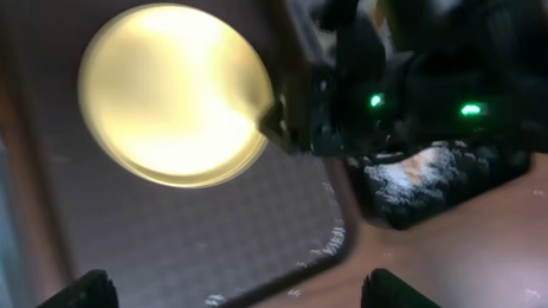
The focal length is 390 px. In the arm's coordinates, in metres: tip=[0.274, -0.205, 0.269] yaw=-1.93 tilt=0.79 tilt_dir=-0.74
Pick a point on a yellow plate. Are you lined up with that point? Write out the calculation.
Yellow plate: pixel (176, 92)
Spot straight below the gripper: (125, 265)
Error right in the image ~ 0.036 m
Error up in the image ~ 0.169 m
Image right, in the arm's axes = (cos(yaw), sin(yaw)) = (cos(-1.93), sin(-1.93)) = (-0.352, -0.936)
Image up, in the arm's axes = (-sin(yaw), cos(yaw)) = (0.936, -0.352)
Move = error right * image right + error up * image up = 0.036 * (-0.352, -0.936) + 0.169 * (0.936, -0.352) = (0.146, -0.093) m
Goal = tip + move = (0.274, -0.205) + (0.146, -0.093) = (0.420, -0.298) m
Length of the move = sqrt(0.146**2 + (-0.093)**2) = 0.173 m
Lined up (within 0.02 m)? 0.173 >= 0.02, so no
